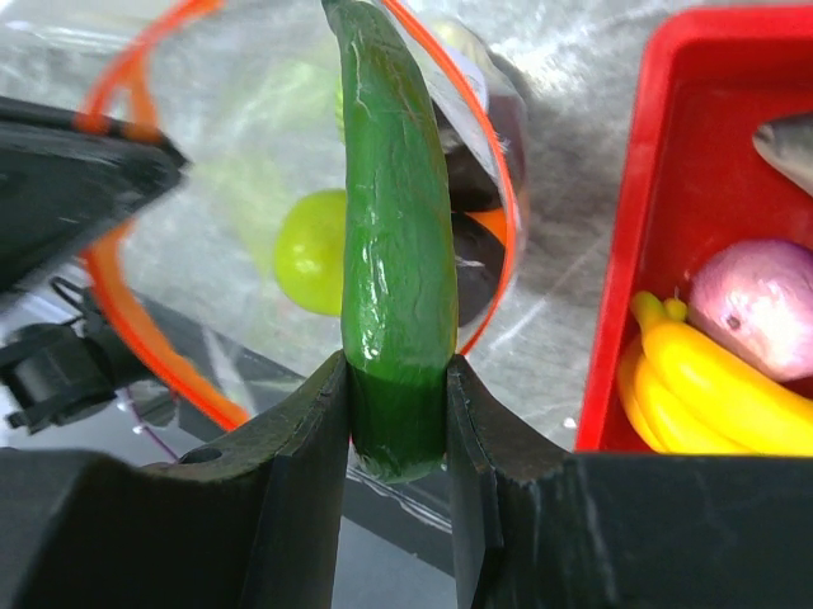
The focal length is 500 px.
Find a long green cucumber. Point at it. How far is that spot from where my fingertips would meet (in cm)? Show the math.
Where the fingertips would meet: at (398, 364), depth ≈ 14.9 cm
Long green cucumber: at (396, 241), depth ≈ 12.4 cm
Forward = object depth − fingertip depth = 12.4 − 14.9 = -2.5 cm
Right of the fingertips ≈ 0.0 cm
Down from the fingertips ≈ -3.3 cm
Straight-line distance = √(forward² + right² + down²) = √((-2.5)² + 0.0² + (-3.3)²) = 4.1 cm
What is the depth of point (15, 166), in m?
0.117
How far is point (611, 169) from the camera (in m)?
0.322
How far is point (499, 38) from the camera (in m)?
0.328
